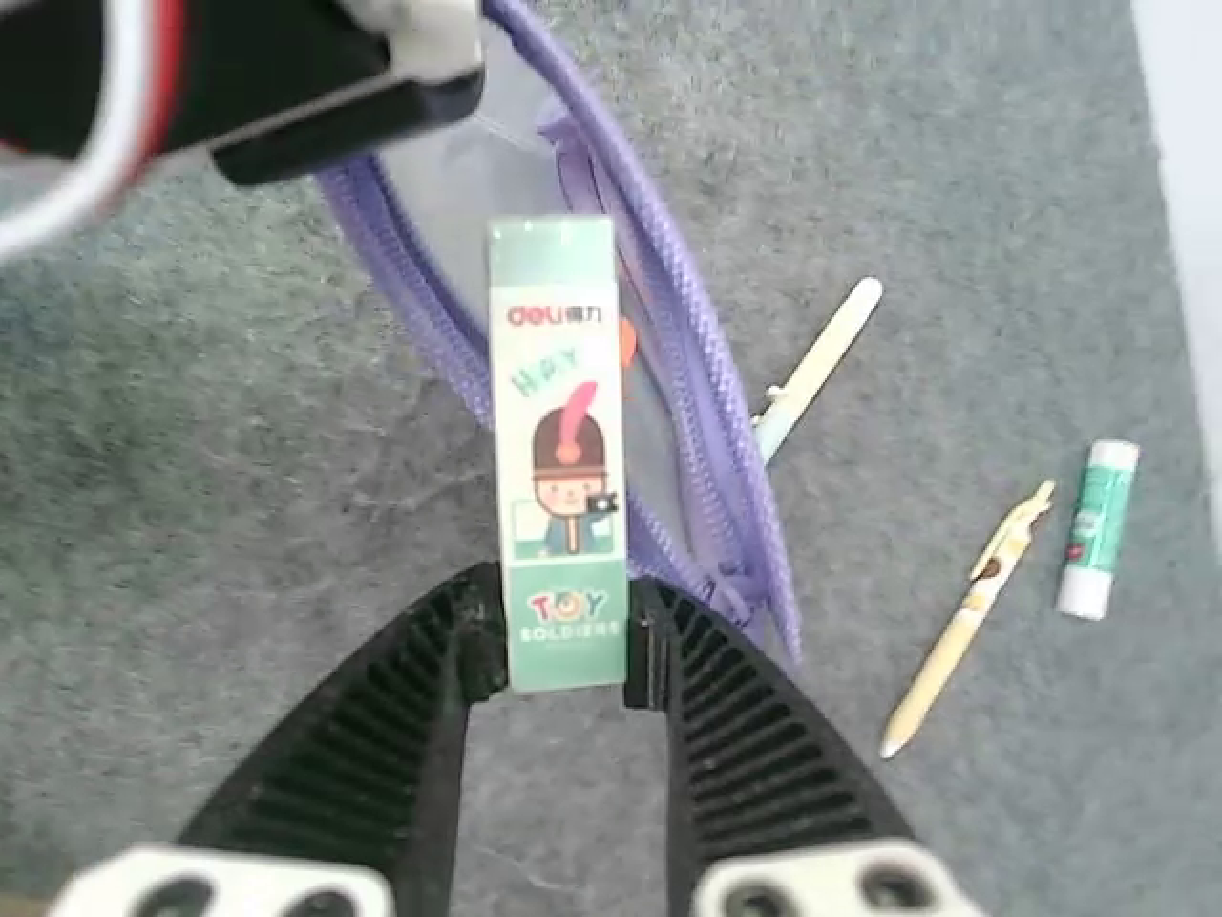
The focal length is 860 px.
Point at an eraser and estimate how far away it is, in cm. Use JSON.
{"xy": [560, 478], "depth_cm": 12.6}
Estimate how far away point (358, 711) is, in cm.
9.9
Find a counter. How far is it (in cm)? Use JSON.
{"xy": [193, 478], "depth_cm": 28.1}
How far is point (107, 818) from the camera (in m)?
0.271
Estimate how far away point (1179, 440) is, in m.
0.441
